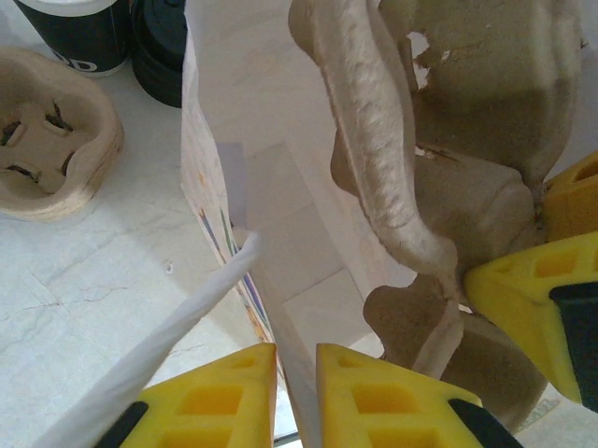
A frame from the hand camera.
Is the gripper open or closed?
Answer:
Slightly open
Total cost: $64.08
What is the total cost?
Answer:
$64.08
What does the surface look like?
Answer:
Pale, with faint marbled lines
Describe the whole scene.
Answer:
A white paper bag with a twisted handle stands open on a pale surface, with a brown molded-pulp carrier at its right side. Another brown molded-pulp piece and a dark cup are at the upper left. Yellow gripper fingers reach in from the bottom, and more yellow parts show at the right.
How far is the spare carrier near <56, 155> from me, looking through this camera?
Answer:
28.2 cm.
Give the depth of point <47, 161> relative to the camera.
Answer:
28.0 cm.
